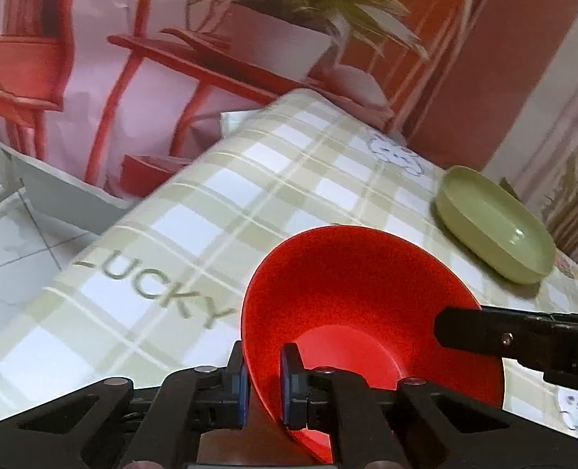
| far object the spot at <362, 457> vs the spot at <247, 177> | The spot at <247, 177> |
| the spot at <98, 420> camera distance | 6.8 centimeters |
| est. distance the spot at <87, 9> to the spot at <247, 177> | 39.5 centimeters |
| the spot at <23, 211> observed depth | 75.1 centimeters |
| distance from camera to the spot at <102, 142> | 54.3 centimeters |
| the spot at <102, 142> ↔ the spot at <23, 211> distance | 37.3 centimeters |
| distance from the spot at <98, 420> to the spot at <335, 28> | 46.5 centimeters |
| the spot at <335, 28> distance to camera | 43.1 centimeters |
